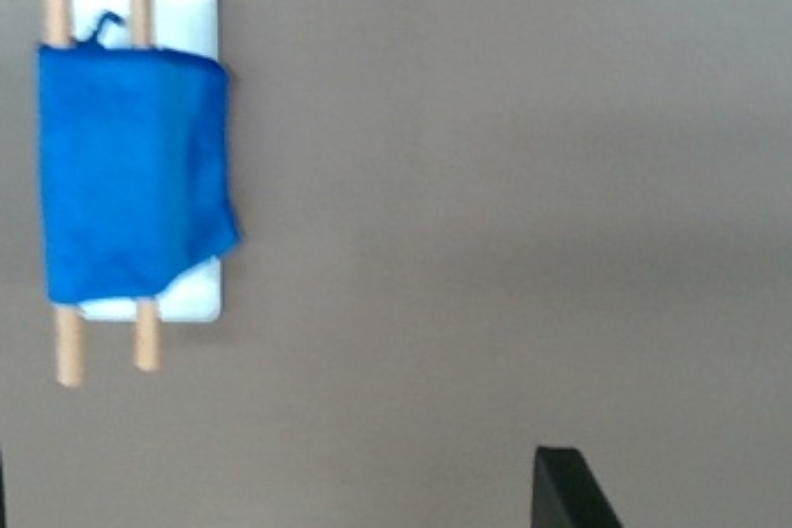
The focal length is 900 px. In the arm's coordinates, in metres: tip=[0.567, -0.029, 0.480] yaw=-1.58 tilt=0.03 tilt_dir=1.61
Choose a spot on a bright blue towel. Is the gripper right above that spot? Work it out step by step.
Bright blue towel: at (135, 177)
Going straight down, the gripper lands at: (329, 188)
Offset right in the image ≈ -0.110 m
Offset up in the image ≈ 0.023 m
Image right, in the arm's axes = (cos(yaw), sin(yaw)) = (cos(-1.58), sin(-1.58)) = (-0.009, -1.000)
Image up, in the arm's axes = (-sin(yaw), cos(yaw)) = (1.000, -0.009)
Move = offset right × image right + offset up × image up = -0.110 × (-0.009, -1.000) + 0.023 × (1.000, -0.009) = (0.024, 0.110) m
Goal = tip + move = (0.567, -0.029) + (0.024, 0.110) = (0.591, 0.081) m
Length of the move = √(0.024² + 0.110²) = 0.113 m
Lined up (within 0.02 m)? 0.113 ≥ 0.02, so no
